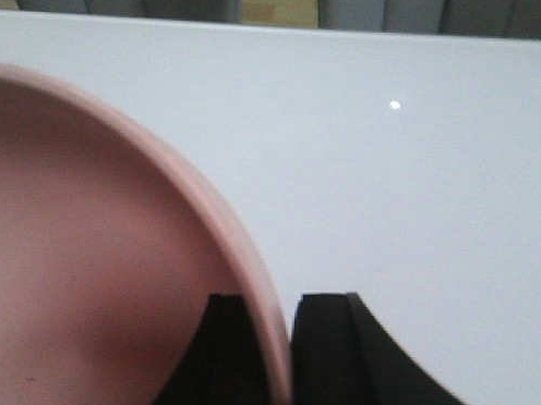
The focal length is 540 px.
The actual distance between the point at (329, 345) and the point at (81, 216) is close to 0.08 m.
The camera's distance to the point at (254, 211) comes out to 0.43 m.
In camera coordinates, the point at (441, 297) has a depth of 0.37 m.
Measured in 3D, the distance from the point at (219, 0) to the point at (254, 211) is 0.65 m.
